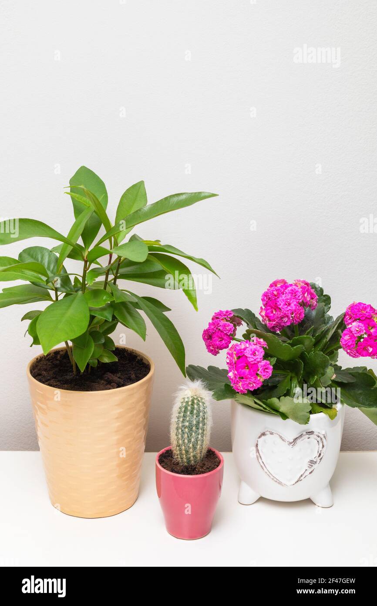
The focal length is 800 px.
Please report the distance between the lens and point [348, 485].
88.8 cm
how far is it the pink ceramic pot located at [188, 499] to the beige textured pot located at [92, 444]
10.9 cm
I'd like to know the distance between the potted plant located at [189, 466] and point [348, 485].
20.8 cm
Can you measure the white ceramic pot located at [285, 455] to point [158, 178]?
34.2 cm
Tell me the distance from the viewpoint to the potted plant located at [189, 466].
78.6 cm
